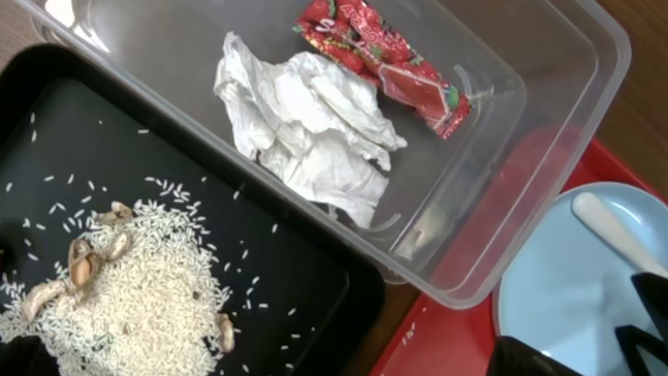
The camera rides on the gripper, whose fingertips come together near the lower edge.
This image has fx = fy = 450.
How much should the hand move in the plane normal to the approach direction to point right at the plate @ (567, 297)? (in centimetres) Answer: 24.0 centimetres right; 15.9 centimetres down
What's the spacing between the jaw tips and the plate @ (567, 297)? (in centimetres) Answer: 36.3 centimetres
